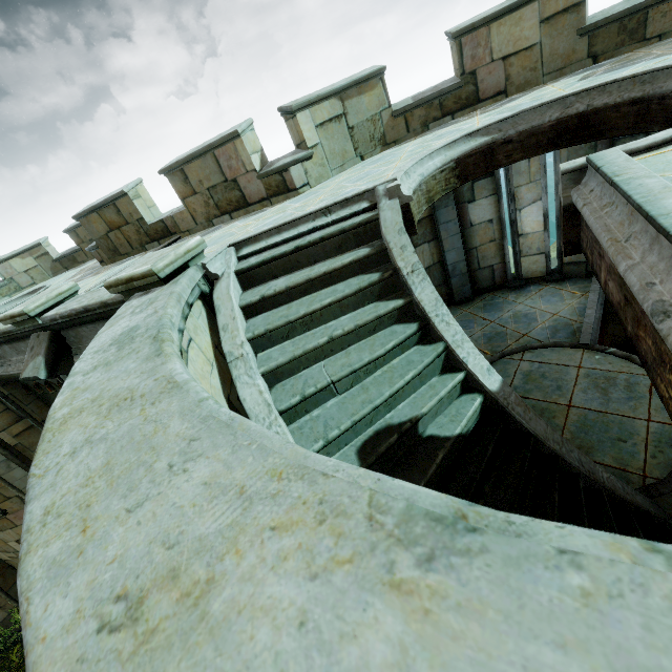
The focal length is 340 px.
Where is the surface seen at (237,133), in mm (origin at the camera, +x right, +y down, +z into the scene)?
(-1848, -3804, 6324)

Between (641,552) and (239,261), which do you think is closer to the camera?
(641,552)

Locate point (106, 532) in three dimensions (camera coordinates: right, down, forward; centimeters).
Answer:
(-75, 64, 110)

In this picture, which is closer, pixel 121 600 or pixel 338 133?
pixel 121 600

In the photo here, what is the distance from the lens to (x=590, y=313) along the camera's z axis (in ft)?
24.0

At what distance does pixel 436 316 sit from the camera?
12.7 ft

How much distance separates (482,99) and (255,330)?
22.9ft

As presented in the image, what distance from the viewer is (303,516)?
0.88m

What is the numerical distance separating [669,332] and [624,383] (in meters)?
6.05

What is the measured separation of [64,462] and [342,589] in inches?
59.8

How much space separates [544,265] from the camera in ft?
28.6

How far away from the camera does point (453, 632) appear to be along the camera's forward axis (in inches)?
23.4

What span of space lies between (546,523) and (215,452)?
1016 millimetres

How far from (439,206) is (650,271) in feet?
24.1

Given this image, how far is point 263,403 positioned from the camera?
3.53m

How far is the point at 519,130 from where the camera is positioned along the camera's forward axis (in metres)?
4.93

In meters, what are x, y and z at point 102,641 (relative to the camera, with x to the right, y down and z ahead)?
(-0.57, 0.74, 0.81)

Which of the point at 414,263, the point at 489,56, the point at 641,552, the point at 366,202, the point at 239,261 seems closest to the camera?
the point at 641,552

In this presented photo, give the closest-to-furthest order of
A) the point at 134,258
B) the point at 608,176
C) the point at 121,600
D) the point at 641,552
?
1. the point at 641,552
2. the point at 121,600
3. the point at 608,176
4. the point at 134,258

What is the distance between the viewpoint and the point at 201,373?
3.40 meters

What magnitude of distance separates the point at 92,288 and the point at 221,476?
6998 mm

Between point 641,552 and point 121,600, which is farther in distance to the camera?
point 121,600

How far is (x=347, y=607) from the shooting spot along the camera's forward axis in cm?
68
